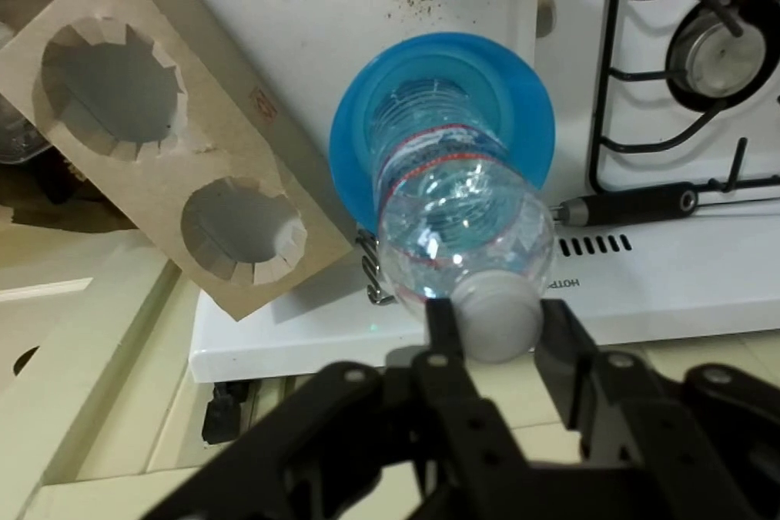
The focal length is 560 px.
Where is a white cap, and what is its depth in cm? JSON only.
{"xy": [494, 299], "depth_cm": 15.8}
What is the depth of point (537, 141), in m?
0.30
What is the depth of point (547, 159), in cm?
30.1
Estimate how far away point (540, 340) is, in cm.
16.4
